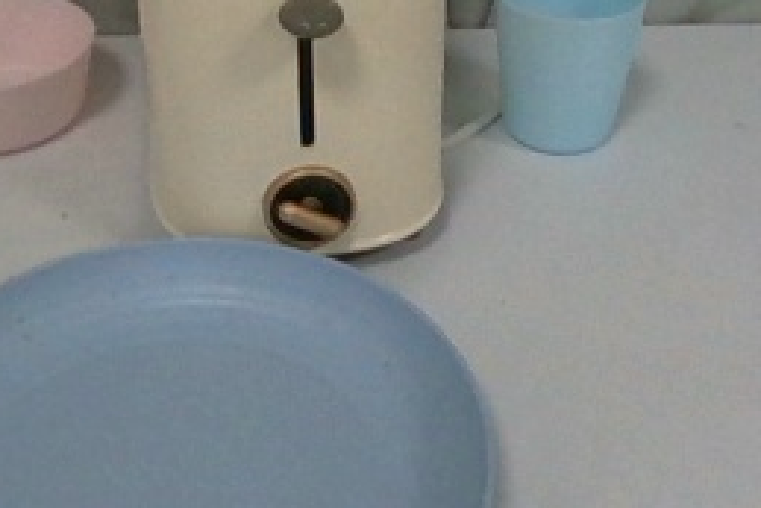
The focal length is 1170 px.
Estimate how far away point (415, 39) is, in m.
0.486
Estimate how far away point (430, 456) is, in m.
0.417
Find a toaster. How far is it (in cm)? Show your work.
Pixel: (289, 1)
Edges: (142, 22), (442, 22)
Apparent size = 442 - 142 = 300 px
True size: about 12.5 cm
Distance from the camera = focal length * true size / apparent size = 1170 * 12.5 / 300 = 48.8 cm
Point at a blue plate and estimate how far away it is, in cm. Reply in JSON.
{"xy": [218, 462], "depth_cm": 42.6}
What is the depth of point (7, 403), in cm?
45.1
